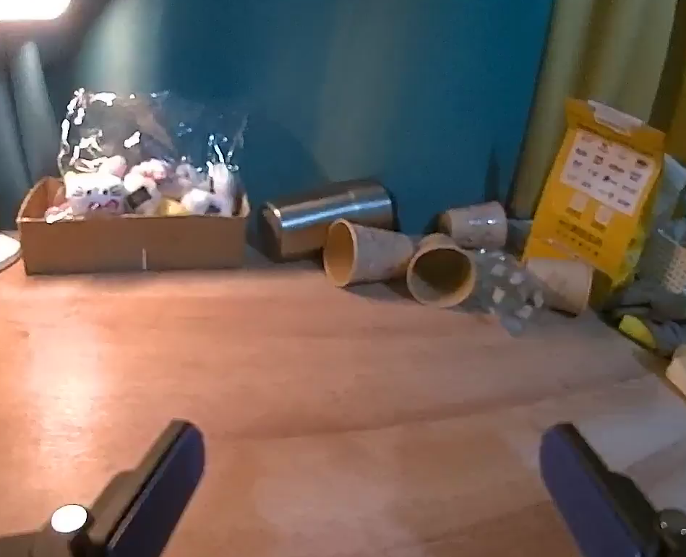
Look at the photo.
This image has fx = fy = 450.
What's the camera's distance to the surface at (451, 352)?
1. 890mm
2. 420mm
2
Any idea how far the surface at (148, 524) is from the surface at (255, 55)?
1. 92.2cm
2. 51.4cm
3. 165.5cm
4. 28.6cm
2
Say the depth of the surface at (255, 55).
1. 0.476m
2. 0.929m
1
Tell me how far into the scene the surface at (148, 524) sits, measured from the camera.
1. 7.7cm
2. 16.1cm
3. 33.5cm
1
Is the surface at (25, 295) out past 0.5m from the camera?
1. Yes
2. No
2
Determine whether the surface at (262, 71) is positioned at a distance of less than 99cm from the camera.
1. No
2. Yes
2
